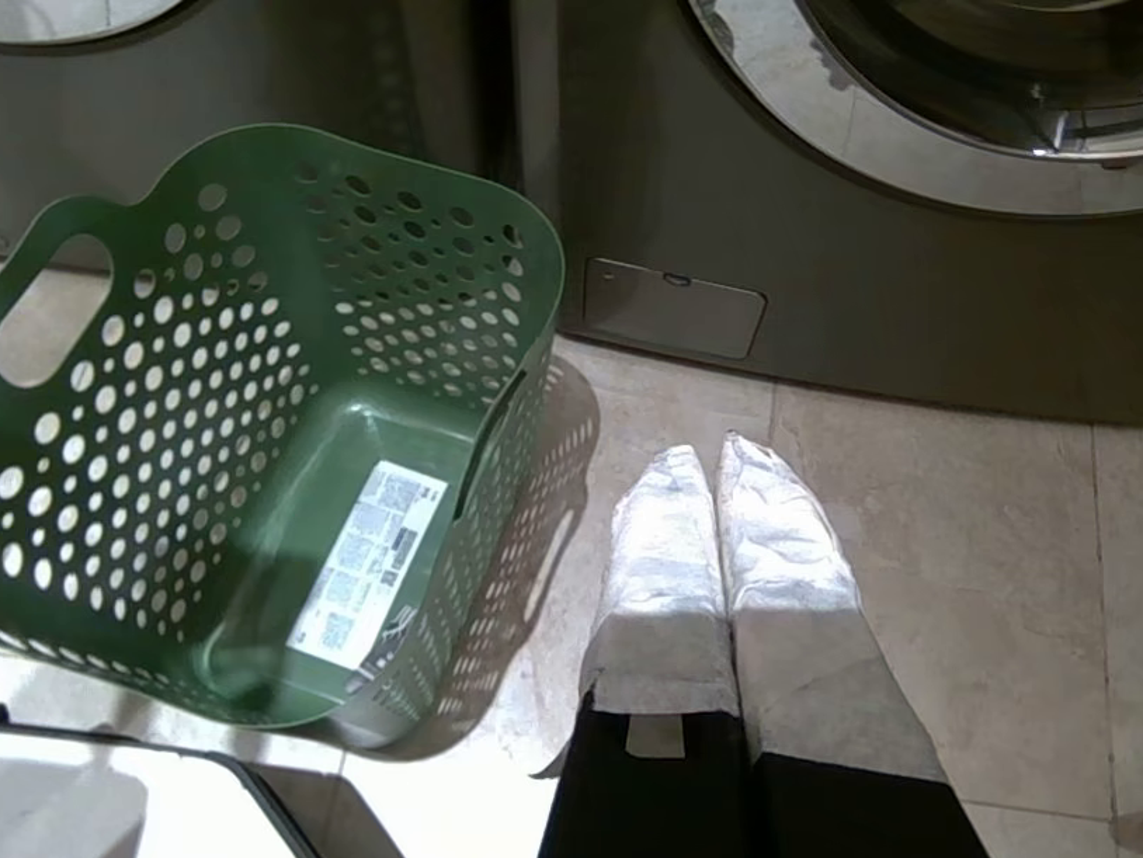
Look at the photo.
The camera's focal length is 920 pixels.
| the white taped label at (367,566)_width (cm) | 6.9 |
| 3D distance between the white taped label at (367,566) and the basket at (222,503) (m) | 0.135 |
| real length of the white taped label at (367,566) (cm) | 19.1 |
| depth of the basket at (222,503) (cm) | 77.4 |
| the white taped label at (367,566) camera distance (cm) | 83.6 |
